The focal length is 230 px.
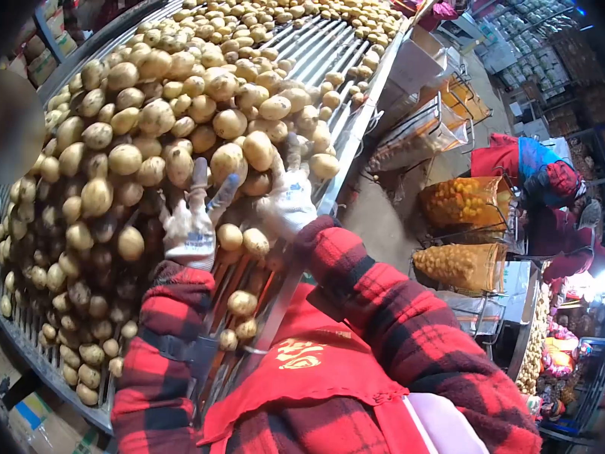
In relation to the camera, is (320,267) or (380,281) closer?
(380,281)

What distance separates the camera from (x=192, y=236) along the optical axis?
30.3cm

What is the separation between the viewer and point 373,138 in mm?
1505

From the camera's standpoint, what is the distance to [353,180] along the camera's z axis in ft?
4.96

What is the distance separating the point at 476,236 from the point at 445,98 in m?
1.69

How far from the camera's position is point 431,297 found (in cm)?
26.4

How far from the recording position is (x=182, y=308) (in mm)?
269

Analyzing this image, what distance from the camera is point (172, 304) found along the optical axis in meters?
0.26

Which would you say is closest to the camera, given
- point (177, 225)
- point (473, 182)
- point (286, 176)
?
point (177, 225)

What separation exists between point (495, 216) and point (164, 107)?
1.84m

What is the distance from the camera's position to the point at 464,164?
2.23 meters

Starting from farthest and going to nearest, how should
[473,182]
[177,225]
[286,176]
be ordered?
[473,182], [286,176], [177,225]

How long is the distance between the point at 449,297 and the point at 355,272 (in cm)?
115.0

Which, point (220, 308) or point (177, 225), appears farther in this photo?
point (220, 308)

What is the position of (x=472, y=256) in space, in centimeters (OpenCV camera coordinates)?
(102.3, 16.1, 111.8)

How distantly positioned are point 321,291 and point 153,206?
29.0 centimetres

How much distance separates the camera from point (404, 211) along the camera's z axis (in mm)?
1630

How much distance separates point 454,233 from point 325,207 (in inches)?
62.82

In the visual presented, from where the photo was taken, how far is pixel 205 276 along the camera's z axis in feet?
1.02

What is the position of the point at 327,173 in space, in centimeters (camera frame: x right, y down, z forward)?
(4.6, -10.0, 42.0)

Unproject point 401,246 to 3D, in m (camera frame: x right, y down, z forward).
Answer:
(0.726, 0.137, 1.587)

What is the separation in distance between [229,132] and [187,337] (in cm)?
31.1

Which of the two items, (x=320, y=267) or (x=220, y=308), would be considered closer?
(x=320, y=267)
